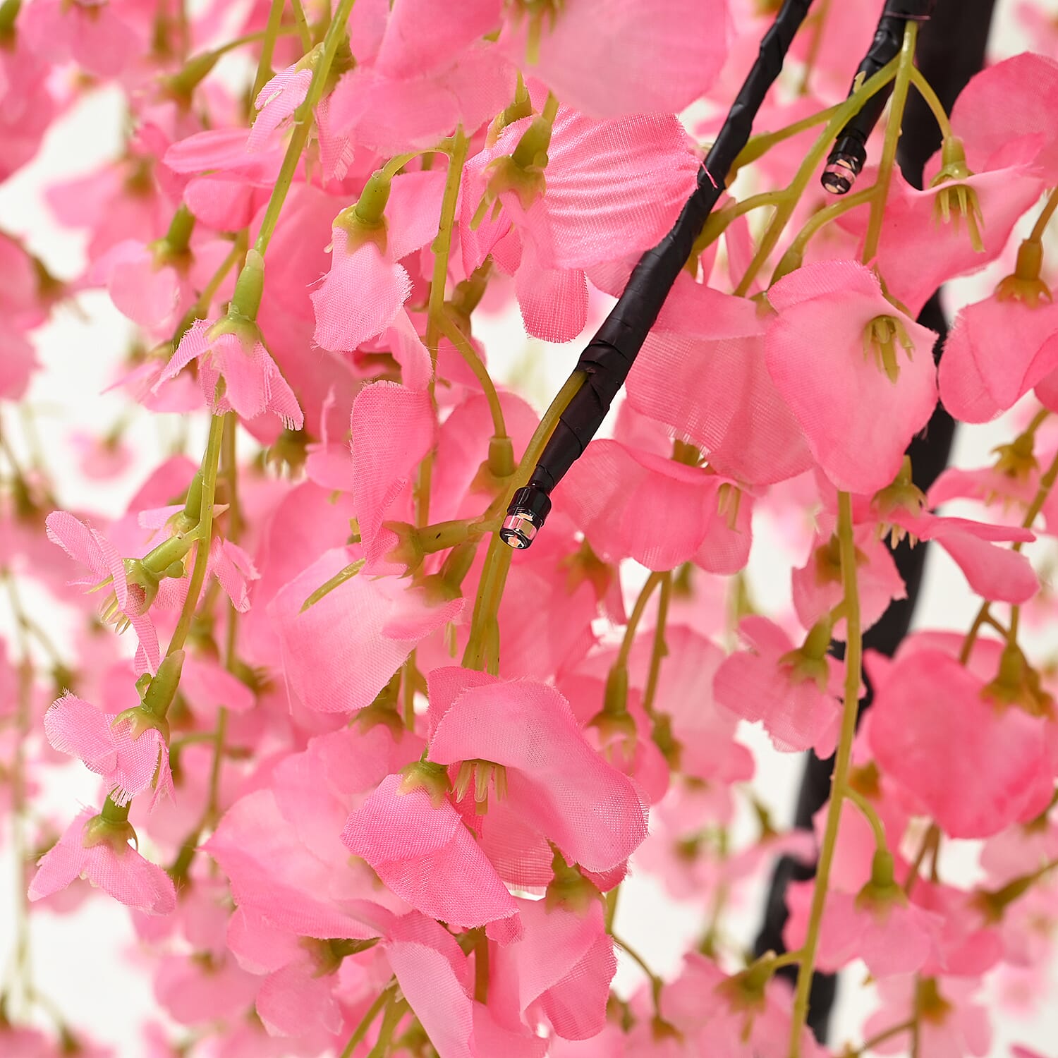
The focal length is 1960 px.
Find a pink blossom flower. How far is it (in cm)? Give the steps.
Location: (571, 209)
Endpoints: (467, 272), (681, 128)
Apparent span = sqrt((681 - 467)^2 + (272 - 128)^2) = 258 px
True span ≈ 4.3 cm
Distance from the camera = focal length * true span / apparent span = 1960 * 4.3 / 258 = 32.7 cm
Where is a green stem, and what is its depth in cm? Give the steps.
Location: (437, 298)
Endpoints: (418, 523), (459, 126)
Apparent span = sqrt((459 - 418)^2 + (523 - 126)^2) = 399 px
True span ≈ 6.7 cm
Distance from the camera = focal length * true span / apparent span = 1960 * 6.7 / 399 = 32.9 cm
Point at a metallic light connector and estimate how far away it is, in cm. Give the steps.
Location: (525, 516)
Endpoints: (510, 546), (539, 487)
Apparent span = sqrt((539 - 510)^2 + (546 - 487)^2) = 66 px
True span ≈ 1.1 cm
Distance from the camera = focal length * true span / apparent span = 1960 * 1.1 / 66 = 32.7 cm
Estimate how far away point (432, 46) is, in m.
0.298
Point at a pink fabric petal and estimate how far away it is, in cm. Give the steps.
Location: (848, 377)
Endpoints: (810, 264), (886, 484)
Apparent span = sqrt((886 - 810)^2 + (484 - 264)^2) = 233 px
True span ≈ 4.1 cm
Distance from the camera = focal length * true span / apparent span = 1960 * 4.1 / 233 = 34.5 cm
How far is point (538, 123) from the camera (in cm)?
31.7
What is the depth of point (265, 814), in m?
0.382
